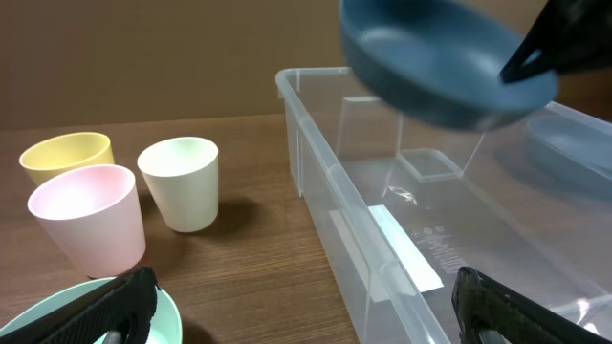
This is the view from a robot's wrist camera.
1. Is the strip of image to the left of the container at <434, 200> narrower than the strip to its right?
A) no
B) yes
A
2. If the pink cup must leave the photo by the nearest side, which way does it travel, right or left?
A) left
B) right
A
